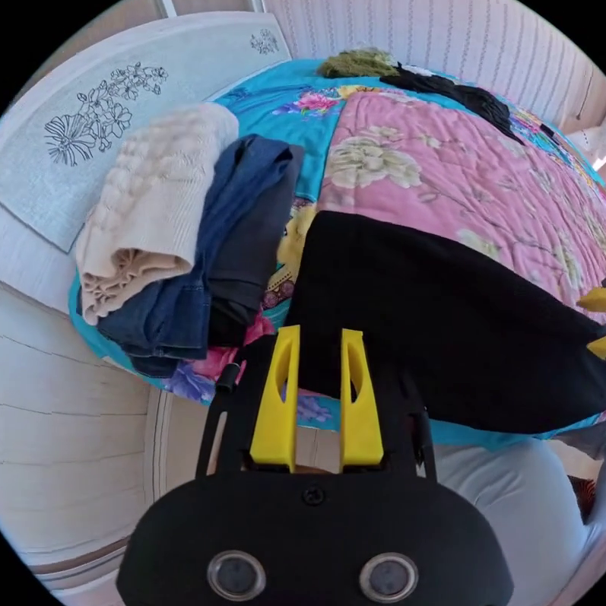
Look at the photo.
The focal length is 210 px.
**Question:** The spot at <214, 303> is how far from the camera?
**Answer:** 26.6 centimeters

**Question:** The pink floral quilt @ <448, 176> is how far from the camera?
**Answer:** 33.7 centimeters

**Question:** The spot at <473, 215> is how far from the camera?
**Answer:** 27.5 centimeters

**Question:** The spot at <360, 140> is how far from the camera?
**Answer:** 42.1 centimeters

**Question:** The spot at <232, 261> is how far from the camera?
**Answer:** 27.8 centimeters

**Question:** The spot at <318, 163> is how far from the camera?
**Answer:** 40.0 centimeters

